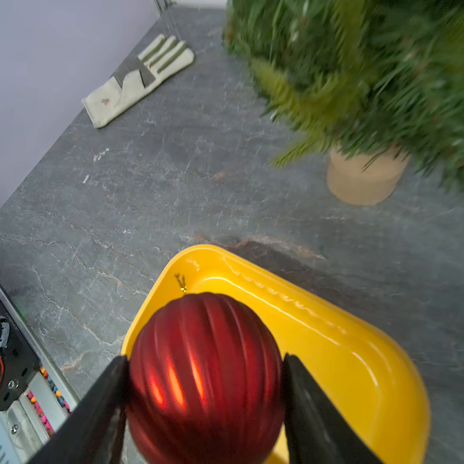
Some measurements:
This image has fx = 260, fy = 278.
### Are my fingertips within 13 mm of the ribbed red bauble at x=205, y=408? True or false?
False

